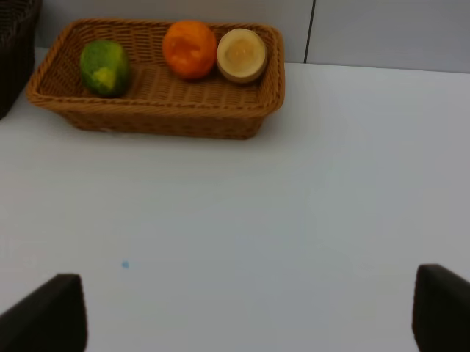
(1) Could you estimate how far the basket @ (160, 104) is from the fingertips of the gripper? Reply in plain English.
Solution: 39.8 centimeters, roughly.
